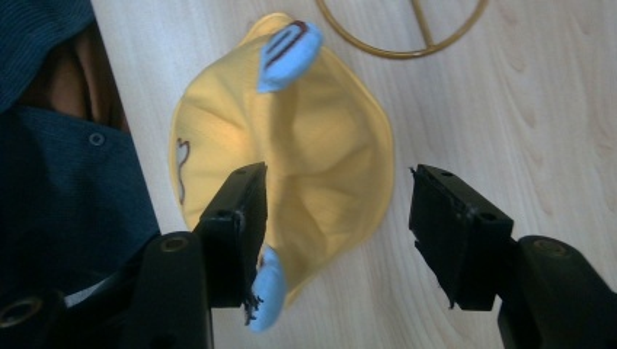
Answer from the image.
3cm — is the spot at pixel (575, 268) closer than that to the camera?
No

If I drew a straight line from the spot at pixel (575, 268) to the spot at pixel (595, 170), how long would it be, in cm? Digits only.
31.3

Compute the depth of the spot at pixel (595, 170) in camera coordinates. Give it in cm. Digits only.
28.9

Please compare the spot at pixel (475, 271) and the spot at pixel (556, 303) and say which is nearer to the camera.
spot at pixel (556, 303)

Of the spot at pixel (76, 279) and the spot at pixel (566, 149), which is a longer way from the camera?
spot at pixel (76, 279)

